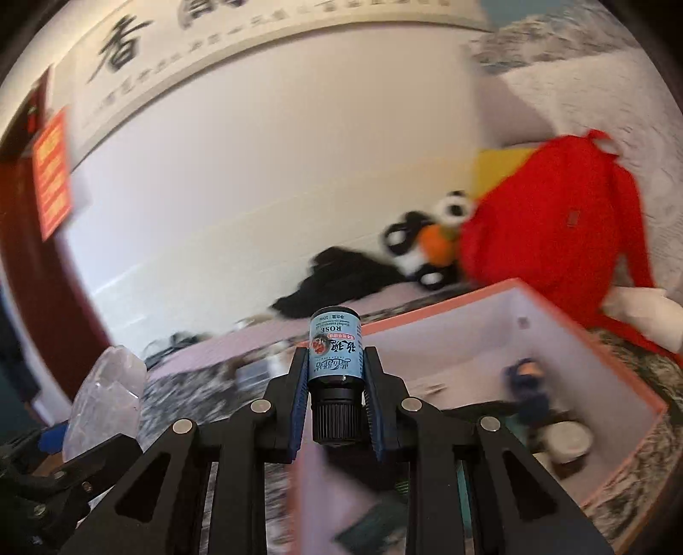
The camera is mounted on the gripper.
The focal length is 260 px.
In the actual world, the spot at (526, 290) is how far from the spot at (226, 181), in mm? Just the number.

795

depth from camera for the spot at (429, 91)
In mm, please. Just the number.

626

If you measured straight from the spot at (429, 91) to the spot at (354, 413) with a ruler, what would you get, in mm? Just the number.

920

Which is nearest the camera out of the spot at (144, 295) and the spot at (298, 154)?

spot at (298, 154)

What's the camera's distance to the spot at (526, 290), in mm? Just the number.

321

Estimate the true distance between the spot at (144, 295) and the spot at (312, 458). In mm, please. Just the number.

901

